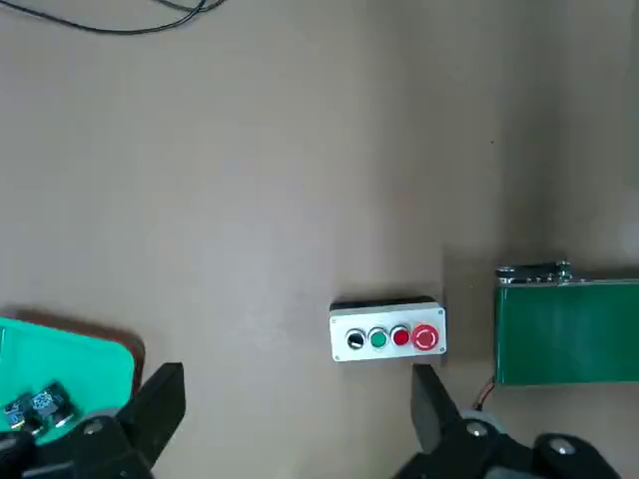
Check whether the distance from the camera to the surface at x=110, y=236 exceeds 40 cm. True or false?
true
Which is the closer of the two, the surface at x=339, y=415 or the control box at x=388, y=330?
control box at x=388, y=330
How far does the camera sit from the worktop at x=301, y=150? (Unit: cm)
60.7
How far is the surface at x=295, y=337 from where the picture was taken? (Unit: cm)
64.9
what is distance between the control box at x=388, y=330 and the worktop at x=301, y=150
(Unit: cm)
30.7
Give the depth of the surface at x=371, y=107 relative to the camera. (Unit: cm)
59.5
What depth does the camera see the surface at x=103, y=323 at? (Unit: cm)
65.6
